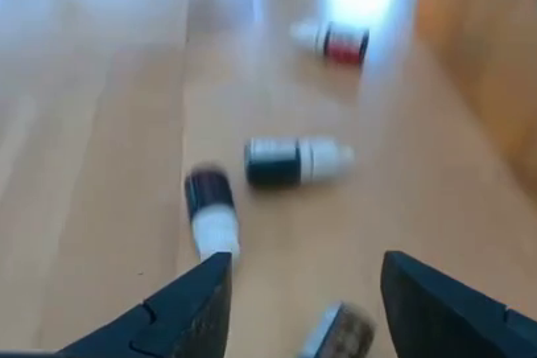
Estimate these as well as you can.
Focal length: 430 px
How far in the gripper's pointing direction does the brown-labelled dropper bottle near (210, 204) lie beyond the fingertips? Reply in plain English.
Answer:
That'd be 59 mm.
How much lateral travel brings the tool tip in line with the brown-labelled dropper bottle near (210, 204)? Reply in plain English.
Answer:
29 mm left.
